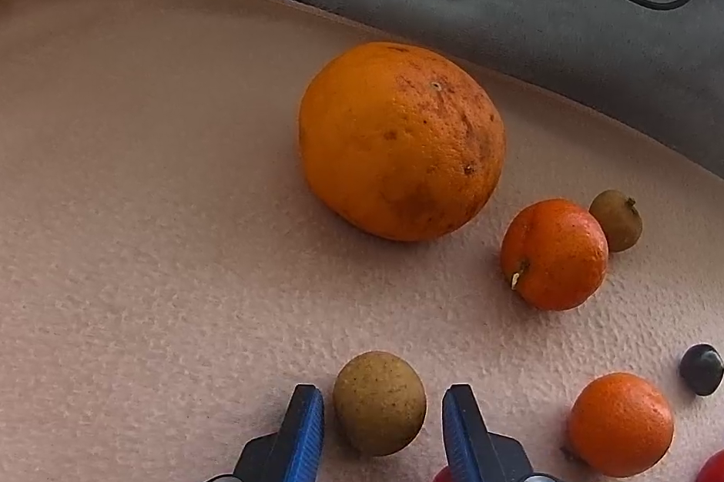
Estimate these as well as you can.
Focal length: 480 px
Input: Does a 0.05 metres opening suffice to grasp the small brown round fruit at 377,389 across its width? (Y/N)
Output: Y
Input: Estimate the camera's range to the peach cloth at 65,270.
Output: 0.115 metres
Input: Need depth of the small brown round fruit at 377,389 from the camera.
Output: 0.116 metres
